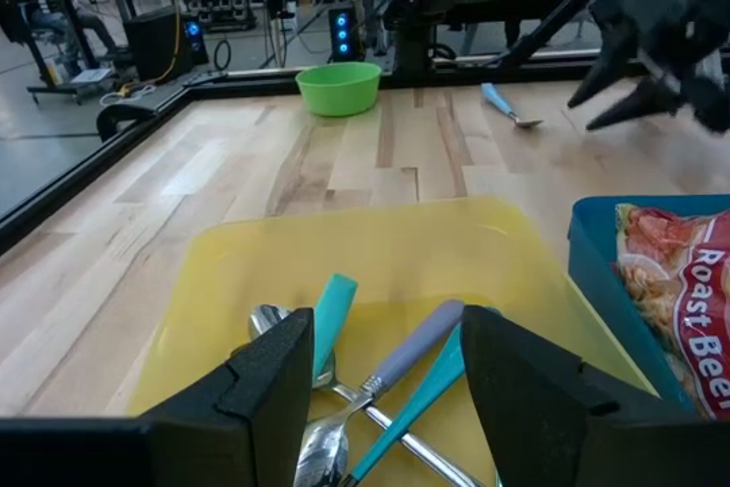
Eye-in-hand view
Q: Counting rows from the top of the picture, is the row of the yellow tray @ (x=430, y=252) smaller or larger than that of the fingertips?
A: The row number is smaller for the yellow tray @ (x=430, y=252).
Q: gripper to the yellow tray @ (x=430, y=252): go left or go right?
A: From what I can see, right.
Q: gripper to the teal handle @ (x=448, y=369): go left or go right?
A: From what I can see, right.
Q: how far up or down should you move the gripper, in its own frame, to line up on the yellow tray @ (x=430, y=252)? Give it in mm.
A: It's 37 mm down.
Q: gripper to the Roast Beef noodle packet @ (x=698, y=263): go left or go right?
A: From what I can see, right.
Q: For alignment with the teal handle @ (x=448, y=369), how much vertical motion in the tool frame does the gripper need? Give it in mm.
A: Target offset 80 mm down.
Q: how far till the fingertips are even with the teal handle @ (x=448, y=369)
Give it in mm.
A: About 94 mm along the axis.
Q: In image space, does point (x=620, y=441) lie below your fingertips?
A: Yes.
